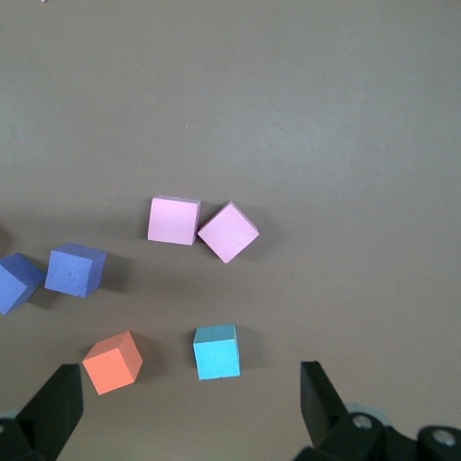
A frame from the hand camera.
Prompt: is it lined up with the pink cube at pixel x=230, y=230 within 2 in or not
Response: Yes.

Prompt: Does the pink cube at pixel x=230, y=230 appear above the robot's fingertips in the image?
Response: Yes.

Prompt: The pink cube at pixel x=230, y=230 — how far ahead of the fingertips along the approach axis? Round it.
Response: 35 cm.

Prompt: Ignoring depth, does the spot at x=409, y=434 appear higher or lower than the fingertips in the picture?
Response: Lower.

